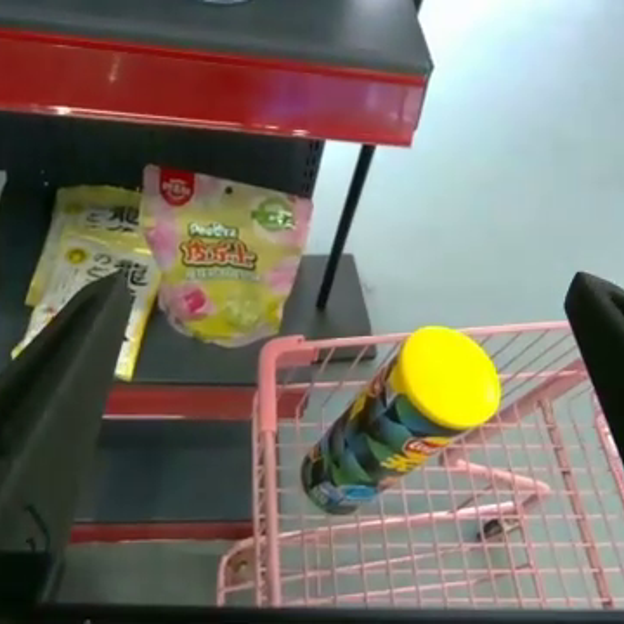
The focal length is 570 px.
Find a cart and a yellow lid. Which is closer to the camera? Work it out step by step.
Cart: at (505, 529), depth: about 101.9 cm
Yellow lid: at (448, 380), depth: about 34.5 cm
Compare the depths: 34.5 < 101.9
Answer: yellow lid
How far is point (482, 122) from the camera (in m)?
2.000
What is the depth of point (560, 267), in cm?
168.5
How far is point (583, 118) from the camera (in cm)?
212.0
